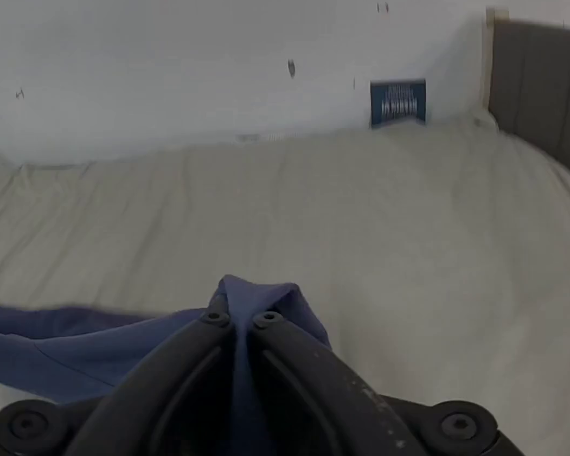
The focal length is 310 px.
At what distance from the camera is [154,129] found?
0.863 m

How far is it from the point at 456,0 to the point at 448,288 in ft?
2.703

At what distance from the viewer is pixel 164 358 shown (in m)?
0.074

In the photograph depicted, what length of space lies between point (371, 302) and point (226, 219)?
0.897 feet

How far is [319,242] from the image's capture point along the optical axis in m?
0.442

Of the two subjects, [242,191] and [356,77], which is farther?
[356,77]

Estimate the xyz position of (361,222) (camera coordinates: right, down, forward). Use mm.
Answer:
(117, -6, 466)

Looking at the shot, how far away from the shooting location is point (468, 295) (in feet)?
1.063

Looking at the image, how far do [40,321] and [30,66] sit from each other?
3.106ft

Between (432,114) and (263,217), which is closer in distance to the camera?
(263,217)

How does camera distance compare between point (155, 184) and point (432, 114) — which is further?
point (432, 114)

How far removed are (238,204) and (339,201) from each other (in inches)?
6.97

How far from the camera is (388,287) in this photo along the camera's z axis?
0.360 m

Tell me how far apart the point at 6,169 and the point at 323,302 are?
116.3 cm

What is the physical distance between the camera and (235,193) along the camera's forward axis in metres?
0.574

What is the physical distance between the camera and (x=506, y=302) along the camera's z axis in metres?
0.302

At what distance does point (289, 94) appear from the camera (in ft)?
2.657

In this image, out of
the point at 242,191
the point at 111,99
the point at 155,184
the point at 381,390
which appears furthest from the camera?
the point at 111,99

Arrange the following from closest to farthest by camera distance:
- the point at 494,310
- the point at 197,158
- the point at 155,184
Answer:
the point at 494,310, the point at 155,184, the point at 197,158

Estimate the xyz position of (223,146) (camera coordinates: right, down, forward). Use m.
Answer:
(-0.162, -0.213, 0.783)

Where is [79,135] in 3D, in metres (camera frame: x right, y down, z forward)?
(-0.705, -0.293, 0.865)

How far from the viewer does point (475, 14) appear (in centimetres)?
65.5

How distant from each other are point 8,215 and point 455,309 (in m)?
0.898
